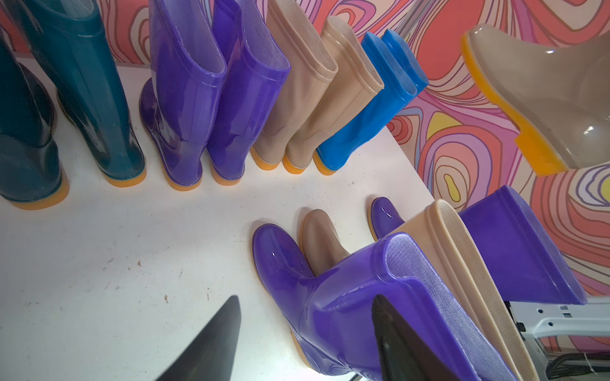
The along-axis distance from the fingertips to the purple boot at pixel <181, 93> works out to 6.4 inches.
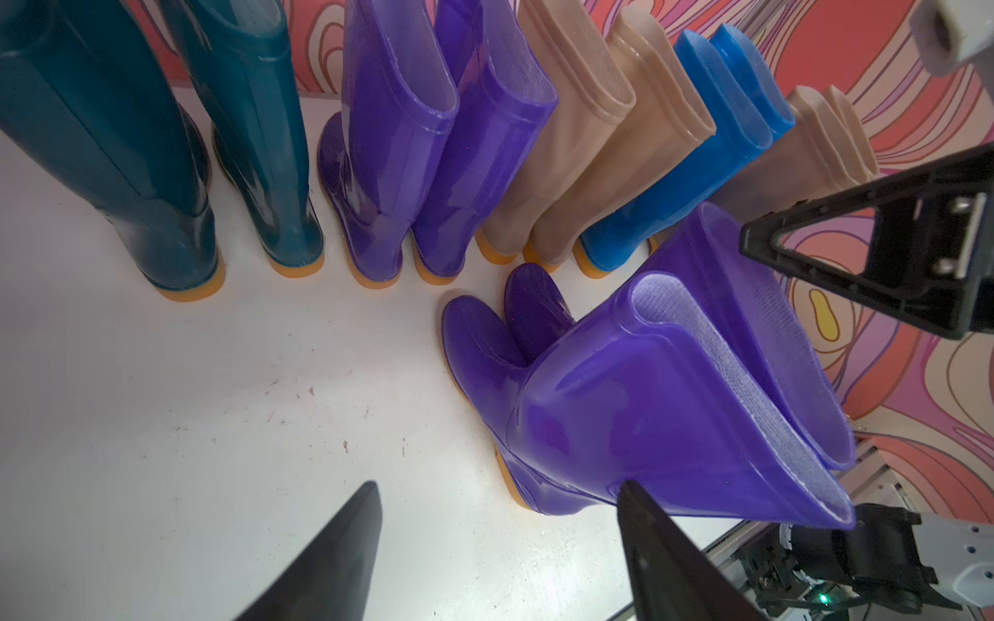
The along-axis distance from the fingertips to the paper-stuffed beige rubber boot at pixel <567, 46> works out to 10.9 inches.
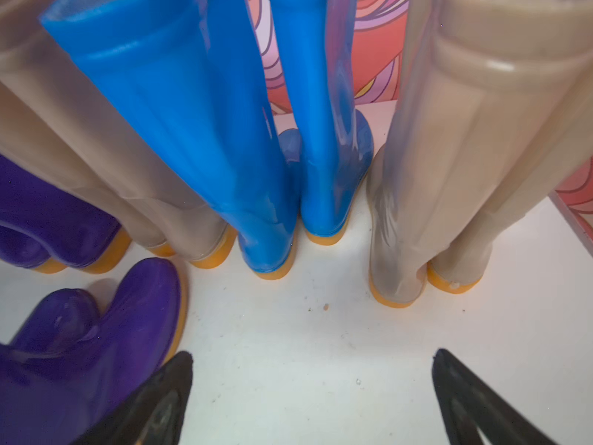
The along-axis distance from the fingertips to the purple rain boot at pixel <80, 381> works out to 3.1 inches.
